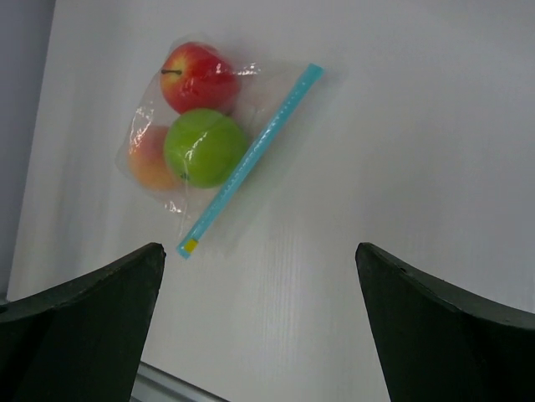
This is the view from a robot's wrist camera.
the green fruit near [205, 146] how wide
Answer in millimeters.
75 millimeters
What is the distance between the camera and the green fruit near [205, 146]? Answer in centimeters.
30.8 centimeters
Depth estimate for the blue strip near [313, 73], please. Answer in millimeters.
302 millimeters
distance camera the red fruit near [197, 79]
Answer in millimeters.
332 millimeters
